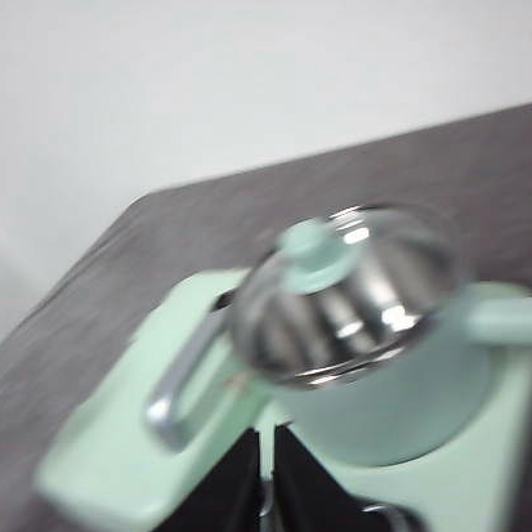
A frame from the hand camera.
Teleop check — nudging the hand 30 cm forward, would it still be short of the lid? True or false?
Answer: false
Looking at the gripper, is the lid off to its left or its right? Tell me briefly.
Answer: I'd say right.
